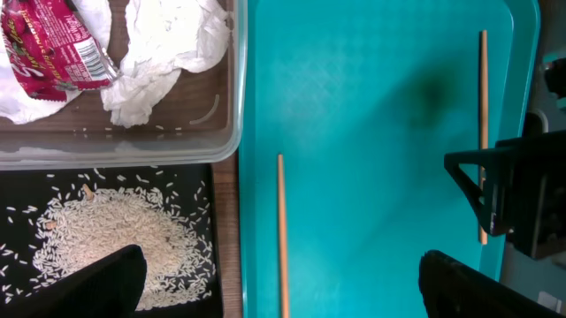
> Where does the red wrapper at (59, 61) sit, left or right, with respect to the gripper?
Left
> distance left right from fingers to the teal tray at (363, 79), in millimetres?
80 millimetres right
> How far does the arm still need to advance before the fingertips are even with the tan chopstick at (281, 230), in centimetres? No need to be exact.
17 centimetres
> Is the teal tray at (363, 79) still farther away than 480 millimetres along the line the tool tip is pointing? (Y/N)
N
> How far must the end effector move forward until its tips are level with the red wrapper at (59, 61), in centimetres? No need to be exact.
16 centimetres
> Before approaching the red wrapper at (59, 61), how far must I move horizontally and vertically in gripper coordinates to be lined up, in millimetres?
175 millimetres left, then 44 millimetres up
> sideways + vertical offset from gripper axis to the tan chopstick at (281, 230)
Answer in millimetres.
2 millimetres left, then 131 millimetres down
